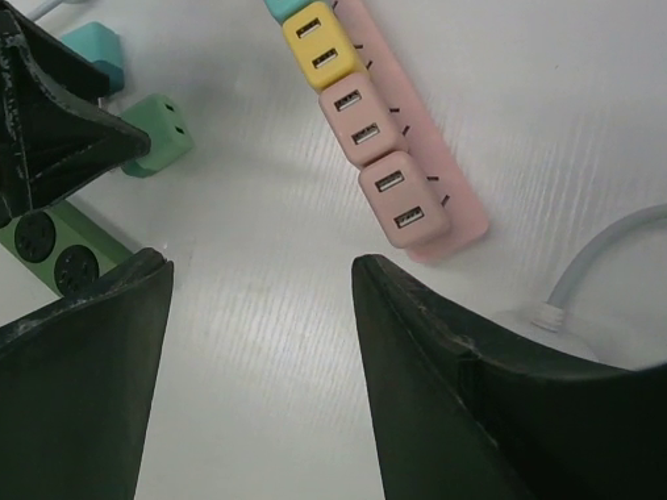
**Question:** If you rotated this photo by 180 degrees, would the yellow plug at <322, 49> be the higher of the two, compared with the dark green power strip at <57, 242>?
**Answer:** no

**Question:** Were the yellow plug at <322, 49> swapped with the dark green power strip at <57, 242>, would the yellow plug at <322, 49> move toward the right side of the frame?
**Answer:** no

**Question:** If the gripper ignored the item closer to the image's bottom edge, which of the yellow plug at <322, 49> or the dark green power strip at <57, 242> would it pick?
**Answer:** the yellow plug

